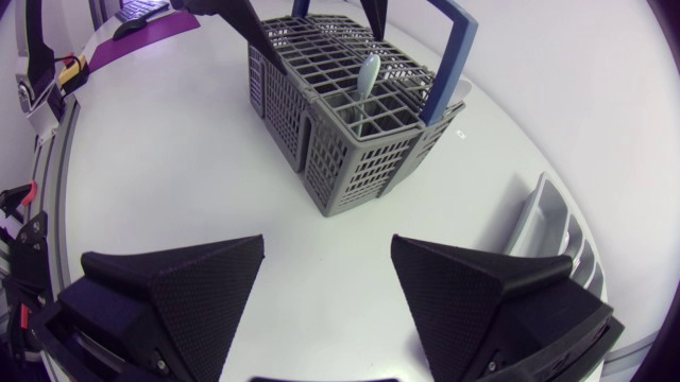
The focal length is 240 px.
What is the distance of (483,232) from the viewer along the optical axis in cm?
26.9

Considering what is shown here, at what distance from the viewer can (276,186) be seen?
25.6 cm

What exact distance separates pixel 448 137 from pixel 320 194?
0.257 metres

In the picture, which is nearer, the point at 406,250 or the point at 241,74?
the point at 406,250

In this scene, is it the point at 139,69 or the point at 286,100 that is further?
the point at 139,69

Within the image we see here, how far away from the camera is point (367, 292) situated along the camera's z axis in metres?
0.209

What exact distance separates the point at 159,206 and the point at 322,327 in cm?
20.7

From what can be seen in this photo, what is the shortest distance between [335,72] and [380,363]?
264 millimetres

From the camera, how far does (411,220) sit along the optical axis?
0.858 ft

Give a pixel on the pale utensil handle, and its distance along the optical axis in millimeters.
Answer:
[366, 77], 176 millimeters

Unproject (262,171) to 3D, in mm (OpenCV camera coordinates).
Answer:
(-75, -9, 263)

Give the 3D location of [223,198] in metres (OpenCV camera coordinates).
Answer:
(-0.112, 0.021, 0.236)

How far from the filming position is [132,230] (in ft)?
0.627

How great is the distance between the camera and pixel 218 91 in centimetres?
32.8

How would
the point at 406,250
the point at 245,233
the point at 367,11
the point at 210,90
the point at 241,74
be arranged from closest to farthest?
the point at 406,250, the point at 367,11, the point at 245,233, the point at 210,90, the point at 241,74

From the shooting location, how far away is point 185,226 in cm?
21.0

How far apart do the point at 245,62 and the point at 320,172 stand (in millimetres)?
307

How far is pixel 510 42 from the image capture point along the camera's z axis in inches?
15.46
